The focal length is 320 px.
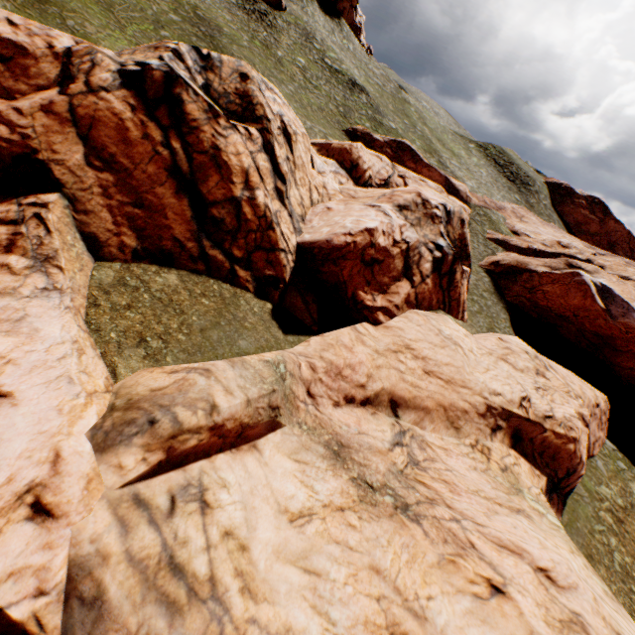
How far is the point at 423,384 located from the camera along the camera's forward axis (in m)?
15.4

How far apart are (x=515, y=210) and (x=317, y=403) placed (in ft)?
161

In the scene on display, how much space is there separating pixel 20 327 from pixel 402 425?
14335 mm

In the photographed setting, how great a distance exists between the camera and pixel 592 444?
70.7 ft

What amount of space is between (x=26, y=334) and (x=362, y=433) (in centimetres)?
1200

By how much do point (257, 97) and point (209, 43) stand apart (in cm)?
2175

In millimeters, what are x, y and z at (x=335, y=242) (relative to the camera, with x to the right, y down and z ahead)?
(952, -3886, 16469)

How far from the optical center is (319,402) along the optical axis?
1379cm

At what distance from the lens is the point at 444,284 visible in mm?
21250

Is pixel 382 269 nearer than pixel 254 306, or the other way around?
pixel 254 306

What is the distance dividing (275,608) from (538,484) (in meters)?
13.5

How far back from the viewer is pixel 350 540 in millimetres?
9109

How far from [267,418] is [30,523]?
6.22 metres

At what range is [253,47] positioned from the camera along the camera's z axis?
36188 mm

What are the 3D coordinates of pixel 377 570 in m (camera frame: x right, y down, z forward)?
(1.62, 6.82, 8.58)

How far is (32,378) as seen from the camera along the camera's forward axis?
28.4 ft

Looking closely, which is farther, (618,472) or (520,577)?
(618,472)

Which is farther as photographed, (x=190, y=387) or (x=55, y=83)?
(x=55, y=83)

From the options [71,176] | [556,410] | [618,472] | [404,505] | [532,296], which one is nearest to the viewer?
[404,505]

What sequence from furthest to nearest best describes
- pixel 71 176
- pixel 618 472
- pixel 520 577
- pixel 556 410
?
pixel 618 472 > pixel 556 410 > pixel 71 176 > pixel 520 577

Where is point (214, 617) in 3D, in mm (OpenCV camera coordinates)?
(-2210, 6458, 6832)

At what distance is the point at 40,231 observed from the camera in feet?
36.9

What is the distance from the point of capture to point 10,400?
26.4 feet
